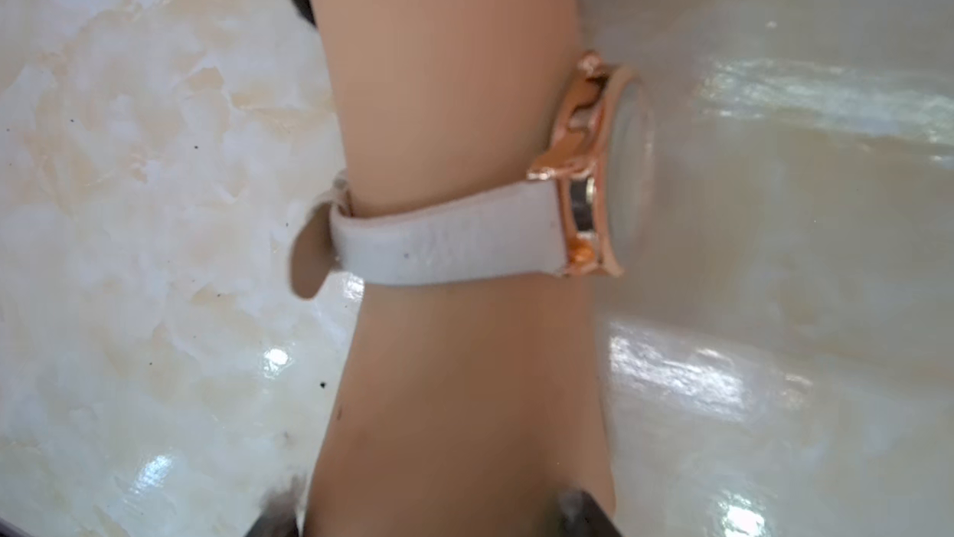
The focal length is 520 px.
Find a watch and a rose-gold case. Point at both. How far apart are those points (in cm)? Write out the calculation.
Watch: pixel (557, 223), depth ≈ 7.5 cm
Rose-gold case: pixel (572, 162), depth ≈ 7.3 cm
Difference across the image ≈ 0.8 cm
Depth difference = 7.5 − 7.3 = 0.2 cm
Distance = √(difference across the image² + depth difference²) = √(0.8² + 0.2²) = 0.8 cm
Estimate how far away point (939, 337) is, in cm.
10.8
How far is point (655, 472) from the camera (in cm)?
13.7
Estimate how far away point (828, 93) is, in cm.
10.4
